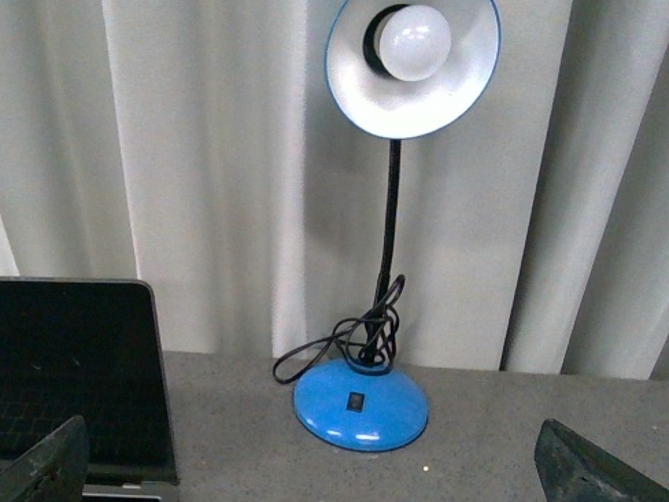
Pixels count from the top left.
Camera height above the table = 37.1 centimetres
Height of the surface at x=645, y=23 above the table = 36.0 centimetres
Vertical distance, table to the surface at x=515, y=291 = 10.5 centimetres
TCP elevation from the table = 30.2 centimetres
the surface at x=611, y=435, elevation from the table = 0.0 centimetres
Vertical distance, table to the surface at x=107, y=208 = 16.5 centimetres
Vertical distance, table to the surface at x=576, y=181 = 22.6 centimetres
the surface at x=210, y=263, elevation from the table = 11.7 centimetres
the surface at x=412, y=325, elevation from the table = 5.3 centimetres
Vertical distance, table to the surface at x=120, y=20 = 35.8 centimetres
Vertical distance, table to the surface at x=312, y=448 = 0.0 centimetres
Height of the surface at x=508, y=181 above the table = 22.5 centimetres
